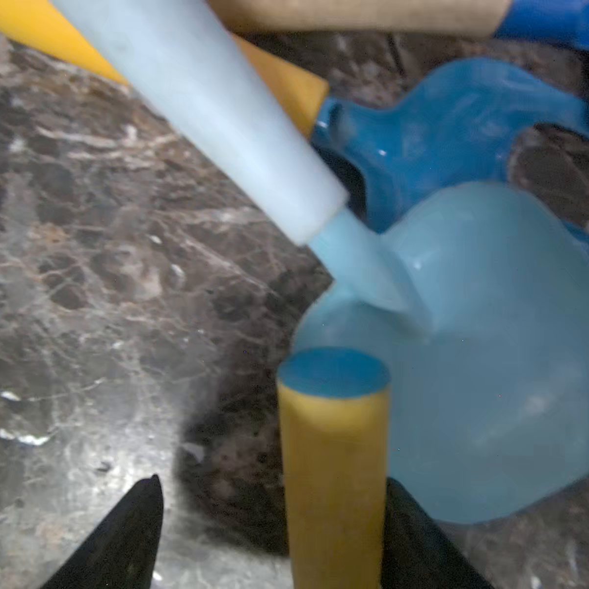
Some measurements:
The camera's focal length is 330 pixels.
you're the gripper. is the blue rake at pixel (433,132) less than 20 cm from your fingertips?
yes

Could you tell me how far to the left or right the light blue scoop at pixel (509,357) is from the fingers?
right 65 mm

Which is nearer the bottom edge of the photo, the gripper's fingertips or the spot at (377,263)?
the gripper's fingertips

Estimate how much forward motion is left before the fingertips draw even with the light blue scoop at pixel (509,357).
10 mm

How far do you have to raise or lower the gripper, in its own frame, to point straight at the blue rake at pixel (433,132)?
up 86 mm

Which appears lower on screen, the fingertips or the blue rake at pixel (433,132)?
the fingertips

